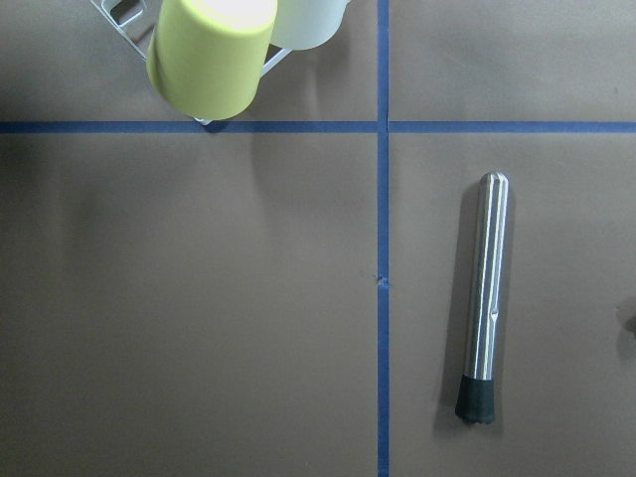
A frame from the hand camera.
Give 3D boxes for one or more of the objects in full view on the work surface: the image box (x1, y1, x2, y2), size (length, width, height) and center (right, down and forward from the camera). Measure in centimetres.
1. silver metal muddler: [455, 172, 509, 423], [20.5, 2.9, 2.1], [14.0, 4.8, 38.9] cm

